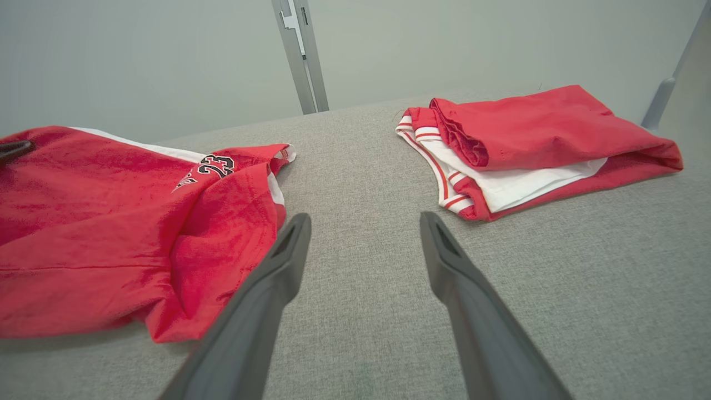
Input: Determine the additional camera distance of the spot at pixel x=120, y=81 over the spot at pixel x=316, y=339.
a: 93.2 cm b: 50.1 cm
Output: b
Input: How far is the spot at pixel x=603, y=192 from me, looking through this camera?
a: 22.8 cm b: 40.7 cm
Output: a
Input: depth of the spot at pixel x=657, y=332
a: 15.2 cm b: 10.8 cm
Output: a
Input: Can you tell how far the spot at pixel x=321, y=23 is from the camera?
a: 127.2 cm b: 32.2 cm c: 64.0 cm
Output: c
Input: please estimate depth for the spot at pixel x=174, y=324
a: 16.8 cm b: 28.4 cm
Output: a
